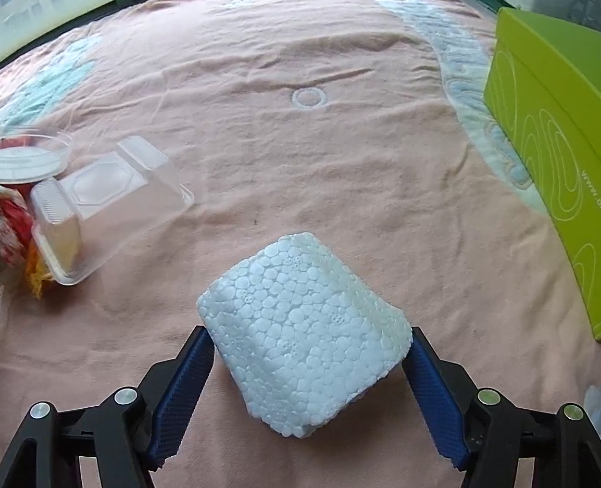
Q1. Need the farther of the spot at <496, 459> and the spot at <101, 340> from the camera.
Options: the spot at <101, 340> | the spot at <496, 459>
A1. the spot at <101, 340>

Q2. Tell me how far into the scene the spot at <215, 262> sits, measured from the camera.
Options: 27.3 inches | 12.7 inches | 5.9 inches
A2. 5.9 inches

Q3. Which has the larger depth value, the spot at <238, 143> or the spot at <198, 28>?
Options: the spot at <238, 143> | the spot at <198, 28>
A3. the spot at <198, 28>

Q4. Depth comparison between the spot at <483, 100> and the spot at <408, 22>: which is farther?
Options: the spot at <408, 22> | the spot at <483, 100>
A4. the spot at <408, 22>

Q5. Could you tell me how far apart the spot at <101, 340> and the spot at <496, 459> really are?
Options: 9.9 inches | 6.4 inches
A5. 6.4 inches

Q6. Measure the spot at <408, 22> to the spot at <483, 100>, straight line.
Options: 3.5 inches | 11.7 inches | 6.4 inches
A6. 6.4 inches

